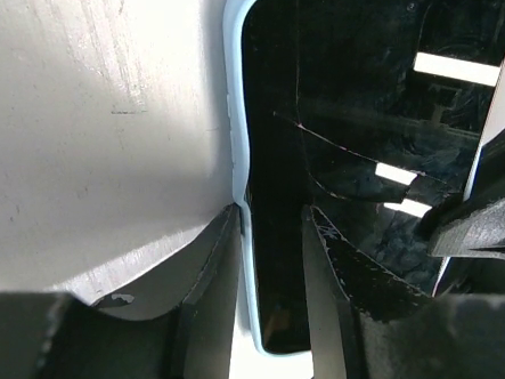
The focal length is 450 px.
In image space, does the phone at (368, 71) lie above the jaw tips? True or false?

True.

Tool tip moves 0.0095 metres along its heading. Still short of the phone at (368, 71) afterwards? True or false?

True

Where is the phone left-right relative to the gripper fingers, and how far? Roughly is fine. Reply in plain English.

I'd say 0.03 metres right.

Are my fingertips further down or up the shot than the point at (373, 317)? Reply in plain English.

The fingertips are further up in the shot.

